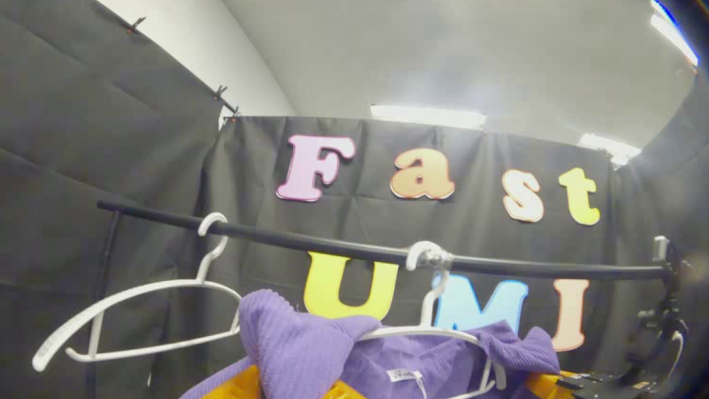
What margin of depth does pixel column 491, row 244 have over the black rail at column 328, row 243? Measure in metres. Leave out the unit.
0.680

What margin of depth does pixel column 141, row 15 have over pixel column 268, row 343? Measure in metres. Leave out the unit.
0.806

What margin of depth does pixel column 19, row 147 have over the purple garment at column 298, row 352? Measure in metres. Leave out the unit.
0.324

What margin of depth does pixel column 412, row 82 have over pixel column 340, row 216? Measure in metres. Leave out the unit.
1.513

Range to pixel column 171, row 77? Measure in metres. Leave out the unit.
1.063

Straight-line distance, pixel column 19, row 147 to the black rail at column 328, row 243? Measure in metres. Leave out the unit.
0.896

